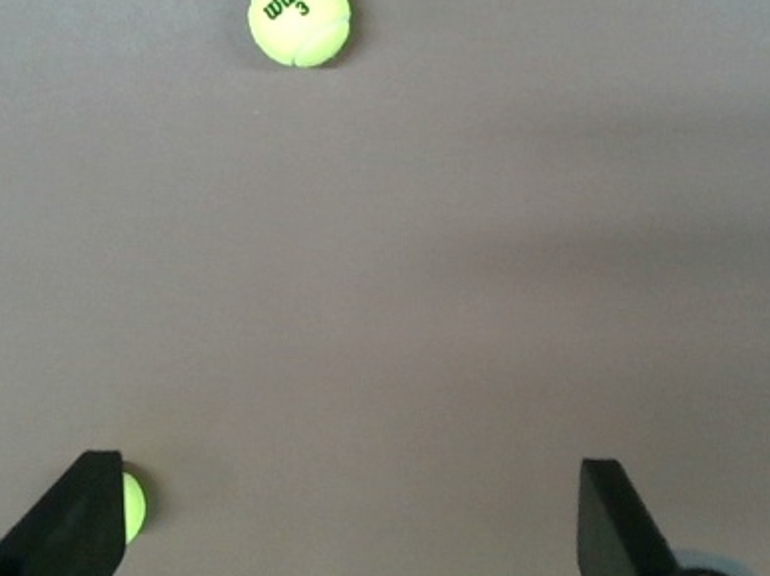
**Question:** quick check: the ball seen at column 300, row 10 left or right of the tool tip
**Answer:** Left.

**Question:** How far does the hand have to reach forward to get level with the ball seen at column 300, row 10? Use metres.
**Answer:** Roughly 0.351 m.

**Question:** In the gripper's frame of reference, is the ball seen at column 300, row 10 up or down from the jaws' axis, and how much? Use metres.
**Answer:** Up by 0.161 m.

